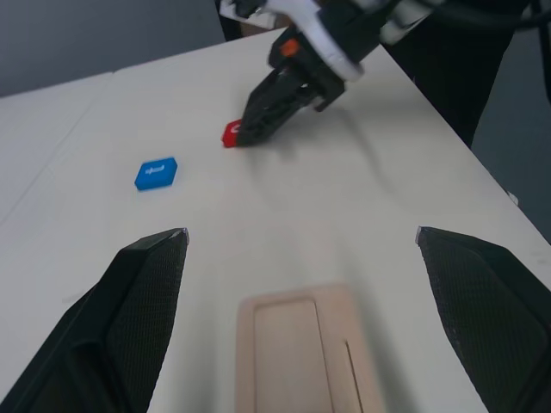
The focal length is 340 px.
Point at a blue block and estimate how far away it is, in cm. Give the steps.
Pixel: (156, 174)
Endpoints: (136, 177), (176, 170)
Apparent span = √((176 - 136)² + (177 - 170)²) = 41 px
True span ≈ 3.5 cm
Depth = focal length × true span / apparent span = 340 × 3.5 / 41 = 29.0 cm
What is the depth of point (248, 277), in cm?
20.2
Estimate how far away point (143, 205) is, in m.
0.276
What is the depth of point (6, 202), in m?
0.330
